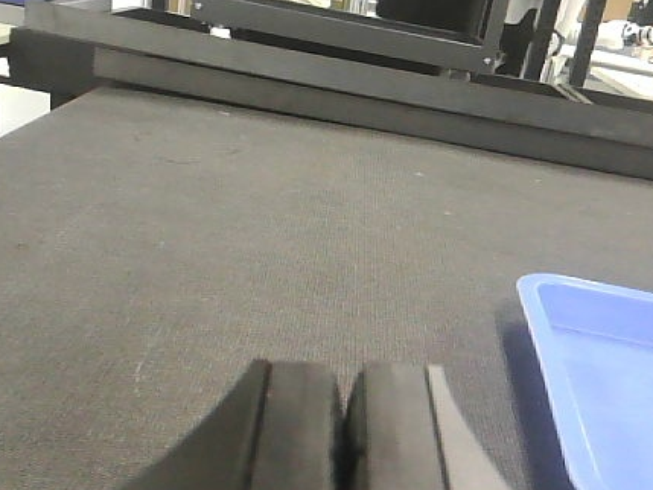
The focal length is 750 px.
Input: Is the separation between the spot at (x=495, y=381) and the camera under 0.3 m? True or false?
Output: false
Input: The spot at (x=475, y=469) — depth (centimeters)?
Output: 8.9 cm
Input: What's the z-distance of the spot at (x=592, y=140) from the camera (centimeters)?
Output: 94.4 cm
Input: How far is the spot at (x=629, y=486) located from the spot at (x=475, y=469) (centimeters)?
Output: 32.5 cm
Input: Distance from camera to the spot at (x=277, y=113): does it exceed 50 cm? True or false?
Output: true
